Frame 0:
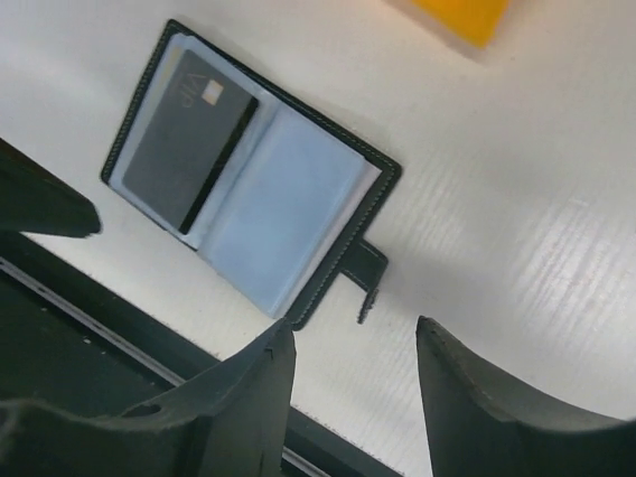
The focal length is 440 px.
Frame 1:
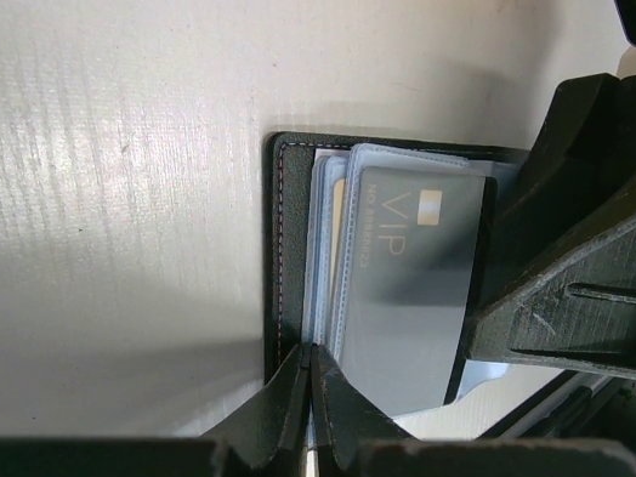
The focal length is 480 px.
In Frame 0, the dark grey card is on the left.
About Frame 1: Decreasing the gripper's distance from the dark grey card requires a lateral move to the right.
